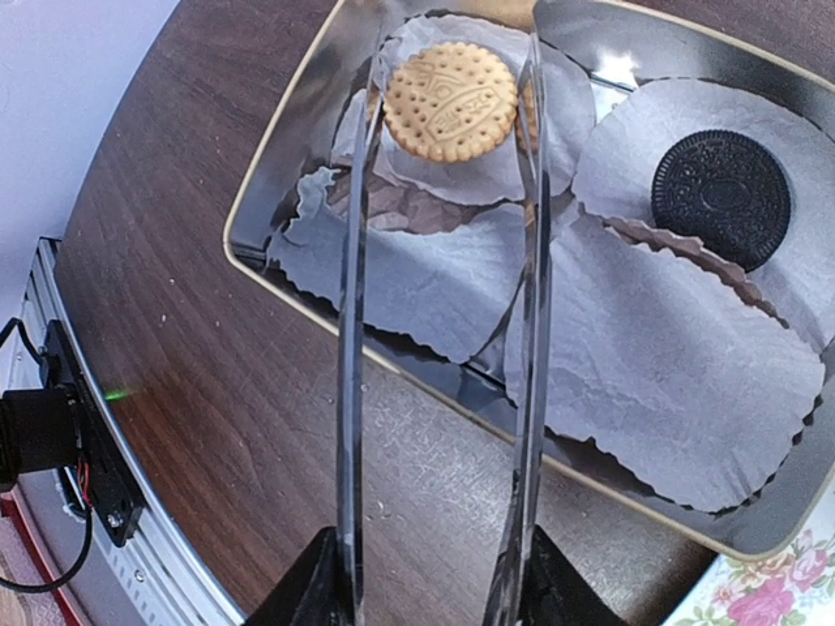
In the image, which vertical direction moves the gripper toward the black cookie @ (x=720, y=188)?
up
Which side of the black cookie @ (x=720, y=188) are the jaws on in the picture, left or right?
left
Is the orange-yellow cookie @ (x=450, y=98) to the left or right of the black cookie @ (x=720, y=188) in the image?
left
Moving the gripper 7.8 centimetres ahead, are its fingertips carried past the black cookie @ (x=720, y=188)?
yes
